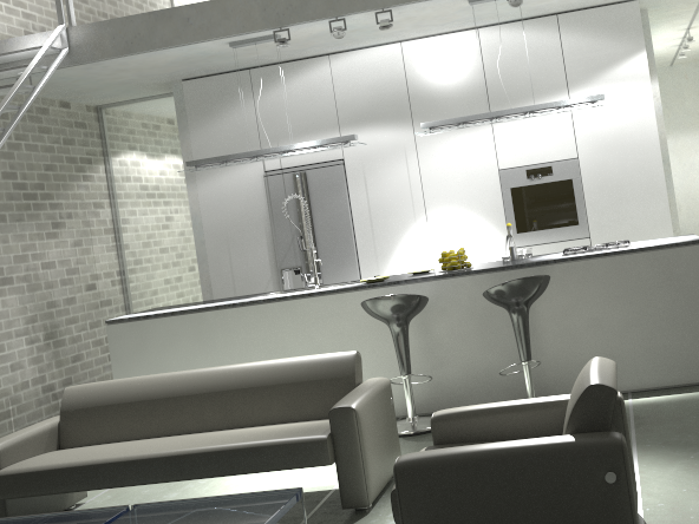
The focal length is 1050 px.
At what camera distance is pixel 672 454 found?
17.5 ft

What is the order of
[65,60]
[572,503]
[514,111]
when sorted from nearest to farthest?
[572,503] → [514,111] → [65,60]

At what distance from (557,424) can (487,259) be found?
4.83 m

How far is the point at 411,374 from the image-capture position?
7.05 m

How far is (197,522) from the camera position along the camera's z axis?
178 inches

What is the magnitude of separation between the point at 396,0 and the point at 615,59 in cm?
222

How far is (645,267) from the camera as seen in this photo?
703cm

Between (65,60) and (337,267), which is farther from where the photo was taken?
(337,267)

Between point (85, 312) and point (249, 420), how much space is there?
14.8ft

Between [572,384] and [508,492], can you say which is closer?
[508,492]

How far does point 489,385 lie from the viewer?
24.1 feet

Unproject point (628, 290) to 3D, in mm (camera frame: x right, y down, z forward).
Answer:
(1908, 199, 7064)

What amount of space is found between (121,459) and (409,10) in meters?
4.21

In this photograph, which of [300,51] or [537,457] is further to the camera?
[300,51]

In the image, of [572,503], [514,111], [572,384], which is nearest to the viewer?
[572,503]

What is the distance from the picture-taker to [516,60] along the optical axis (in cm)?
901

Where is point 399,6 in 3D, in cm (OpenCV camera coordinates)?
(38, -193, 780)

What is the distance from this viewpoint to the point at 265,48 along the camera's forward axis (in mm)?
8814

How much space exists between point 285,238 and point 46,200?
2152 mm

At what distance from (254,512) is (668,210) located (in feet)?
18.0

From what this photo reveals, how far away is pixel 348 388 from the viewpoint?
580 cm

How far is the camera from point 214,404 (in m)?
5.99

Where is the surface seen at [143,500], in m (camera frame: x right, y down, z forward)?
(-1.19, 1.38, 6.26)
